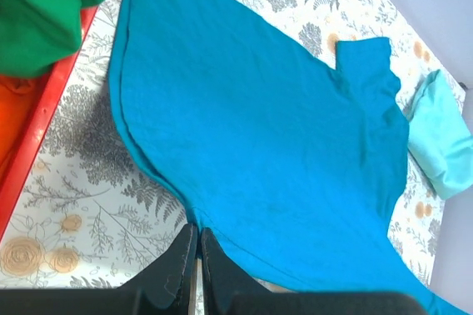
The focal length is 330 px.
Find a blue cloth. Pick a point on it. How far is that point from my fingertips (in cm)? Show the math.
Where the fingertips would meet: pixel (196, 231), depth ≈ 14.9 cm
Blue cloth: pixel (440, 141), depth ≈ 70.5 cm
Forward = object depth - fingertip depth = 70.5 - 14.9 = 55.6 cm
Right of the fingertips ≈ 52.8 cm
Down from the fingertips ≈ -12.9 cm
Distance = √(forward² + right² + down²) = √(55.6² + 52.8² + (-12.9)²) = 77.8 cm
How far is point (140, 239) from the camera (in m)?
0.387
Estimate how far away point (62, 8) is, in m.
0.232
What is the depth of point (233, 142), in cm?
43.9
